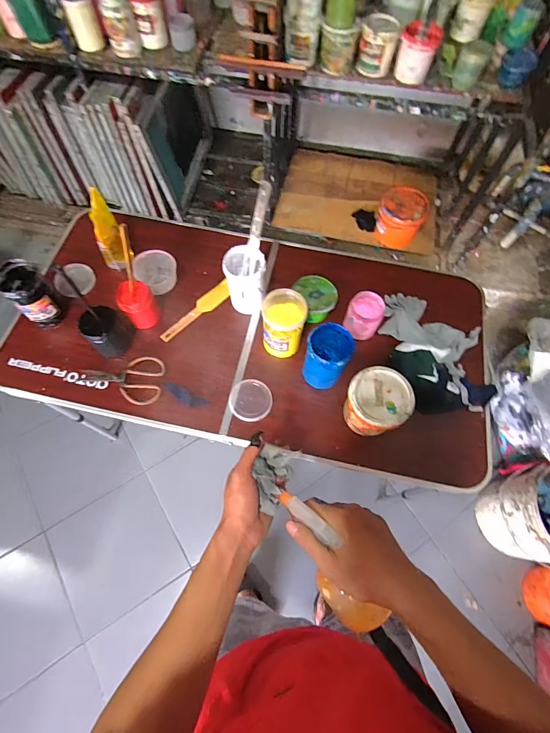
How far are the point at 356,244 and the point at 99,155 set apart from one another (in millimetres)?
1246

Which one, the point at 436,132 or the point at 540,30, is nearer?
the point at 540,30

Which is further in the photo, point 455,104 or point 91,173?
point 91,173

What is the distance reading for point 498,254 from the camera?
1.765 metres

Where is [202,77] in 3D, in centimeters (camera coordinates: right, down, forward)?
(-25.8, -102.8, 127.7)

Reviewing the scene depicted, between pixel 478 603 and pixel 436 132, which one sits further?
pixel 436 132

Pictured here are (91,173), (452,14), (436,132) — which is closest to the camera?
(452,14)

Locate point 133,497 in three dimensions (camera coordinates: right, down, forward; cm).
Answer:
(-54.6, 50.9, 138.6)

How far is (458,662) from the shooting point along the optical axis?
32.7 cm

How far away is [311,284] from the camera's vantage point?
91.6 cm

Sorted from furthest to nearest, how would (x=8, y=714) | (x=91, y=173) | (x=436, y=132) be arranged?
(x=436, y=132)
(x=91, y=173)
(x=8, y=714)

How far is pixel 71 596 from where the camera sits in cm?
126.6

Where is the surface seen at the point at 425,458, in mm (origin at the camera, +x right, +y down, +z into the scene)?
(329, 201, 785)

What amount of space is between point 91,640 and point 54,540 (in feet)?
1.183

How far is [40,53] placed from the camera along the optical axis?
1297mm

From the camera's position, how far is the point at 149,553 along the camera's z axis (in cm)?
133.9

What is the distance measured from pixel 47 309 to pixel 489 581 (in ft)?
5.459

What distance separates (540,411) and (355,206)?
122.7 cm

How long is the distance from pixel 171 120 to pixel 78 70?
39.2 centimetres

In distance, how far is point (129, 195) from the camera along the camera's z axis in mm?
1735

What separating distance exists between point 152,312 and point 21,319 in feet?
1.121

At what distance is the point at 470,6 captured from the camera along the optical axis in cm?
126.5

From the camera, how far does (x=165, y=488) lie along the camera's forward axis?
1.401 m
